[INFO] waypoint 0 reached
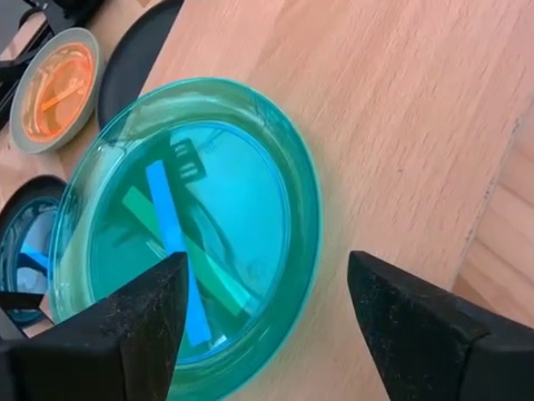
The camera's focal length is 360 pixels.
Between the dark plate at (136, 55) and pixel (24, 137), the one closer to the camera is the dark plate at (136, 55).
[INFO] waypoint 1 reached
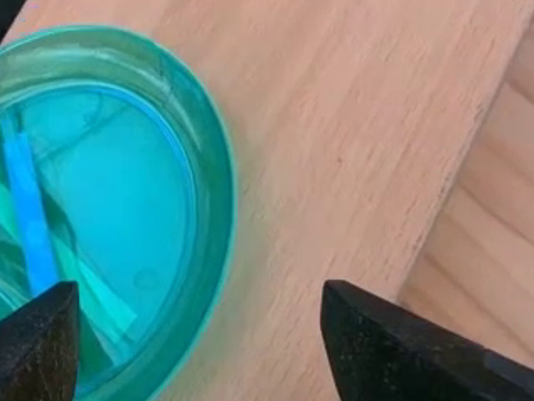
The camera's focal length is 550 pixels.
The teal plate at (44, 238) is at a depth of 0.188 m.
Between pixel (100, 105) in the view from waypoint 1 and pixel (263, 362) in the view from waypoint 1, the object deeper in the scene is pixel (100, 105) in the view from waypoint 1.
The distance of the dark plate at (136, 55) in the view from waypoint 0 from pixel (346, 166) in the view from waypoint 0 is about 0.373 m.
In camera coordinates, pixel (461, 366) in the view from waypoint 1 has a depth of 0.075 m.
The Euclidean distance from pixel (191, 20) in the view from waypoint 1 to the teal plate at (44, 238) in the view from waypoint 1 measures 0.101 m.
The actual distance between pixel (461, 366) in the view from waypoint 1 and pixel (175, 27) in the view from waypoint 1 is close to 0.175 m.
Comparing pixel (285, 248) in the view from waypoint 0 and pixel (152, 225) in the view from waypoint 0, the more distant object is pixel (152, 225) in the view from waypoint 0.
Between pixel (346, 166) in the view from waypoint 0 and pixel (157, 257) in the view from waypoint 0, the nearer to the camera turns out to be pixel (346, 166) in the view from waypoint 0.
